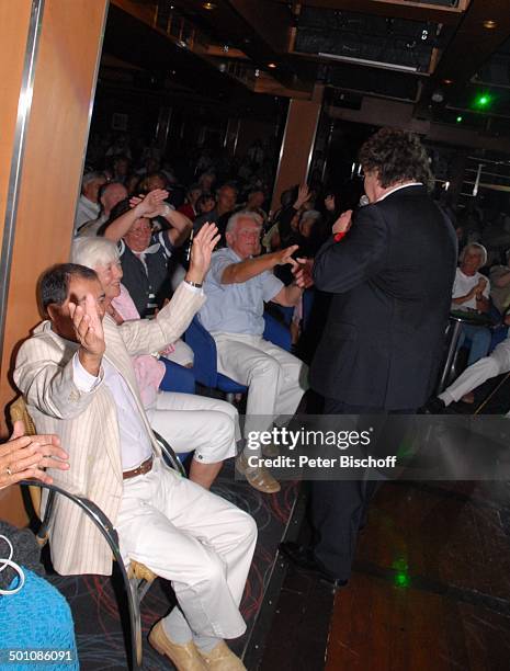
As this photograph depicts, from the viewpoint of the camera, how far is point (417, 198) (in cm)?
246

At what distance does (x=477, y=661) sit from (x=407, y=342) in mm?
1201

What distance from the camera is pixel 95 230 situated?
4105 millimetres

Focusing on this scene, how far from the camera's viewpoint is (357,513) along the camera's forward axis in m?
2.67

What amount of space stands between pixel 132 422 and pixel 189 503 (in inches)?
13.1

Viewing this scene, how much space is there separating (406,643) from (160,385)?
1.46 meters

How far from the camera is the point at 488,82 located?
7.08 m

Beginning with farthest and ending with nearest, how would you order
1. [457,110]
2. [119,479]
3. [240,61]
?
[457,110] > [240,61] > [119,479]

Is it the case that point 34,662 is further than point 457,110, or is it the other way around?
point 457,110

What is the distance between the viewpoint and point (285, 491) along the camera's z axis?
350 centimetres

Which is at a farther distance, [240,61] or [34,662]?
[240,61]

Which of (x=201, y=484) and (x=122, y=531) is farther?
(x=201, y=484)

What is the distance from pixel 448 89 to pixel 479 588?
591 centimetres

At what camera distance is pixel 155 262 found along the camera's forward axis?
12.7 ft

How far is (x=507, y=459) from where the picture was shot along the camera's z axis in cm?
439

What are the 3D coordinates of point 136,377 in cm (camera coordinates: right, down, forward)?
(-43, 15, 238)

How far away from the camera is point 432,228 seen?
2.45 meters

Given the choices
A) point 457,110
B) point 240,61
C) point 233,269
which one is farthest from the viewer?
point 457,110

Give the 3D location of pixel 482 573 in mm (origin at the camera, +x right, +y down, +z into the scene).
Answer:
(1052, 1106, 3025)

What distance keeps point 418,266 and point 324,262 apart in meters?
0.35

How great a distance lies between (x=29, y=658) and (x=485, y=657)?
182 cm

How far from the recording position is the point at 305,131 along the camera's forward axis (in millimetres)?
9344

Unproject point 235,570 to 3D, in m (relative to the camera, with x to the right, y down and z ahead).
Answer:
(-0.06, 0.76, 2.11)
